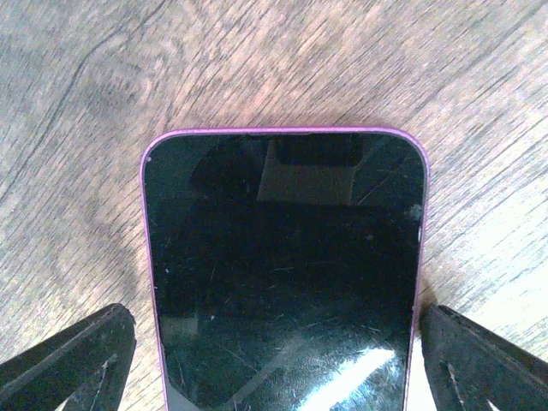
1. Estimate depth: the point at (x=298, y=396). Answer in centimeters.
Approximately 9.7 cm.
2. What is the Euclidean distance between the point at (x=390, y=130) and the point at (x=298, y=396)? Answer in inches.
About 3.1 in.
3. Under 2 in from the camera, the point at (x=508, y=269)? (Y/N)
N
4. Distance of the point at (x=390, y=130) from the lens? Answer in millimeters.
I'd say 77 mm.
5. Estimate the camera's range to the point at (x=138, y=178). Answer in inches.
3.6 in or so.
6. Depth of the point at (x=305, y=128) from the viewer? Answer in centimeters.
It's roughly 7.9 cm from the lens.
